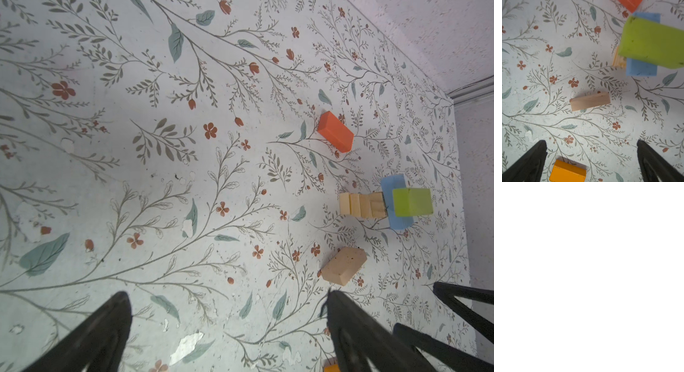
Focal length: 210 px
- nearer to lens (point (424, 306) / the tower at (402, 203)): the tower at (402, 203)
- depth reading for point (452, 124): 61.4 cm
- est. distance the tower at (402, 203) to the plain bar at (344, 266): 9.6 cm
- Euclidean point (452, 124)–point (303, 160): 59.3 cm
- depth to point (336, 343): 9.4 cm
- further back: point (12, 87) or point (303, 160): point (303, 160)
- lens-to-plain bar at (344, 266) distance: 27.7 cm
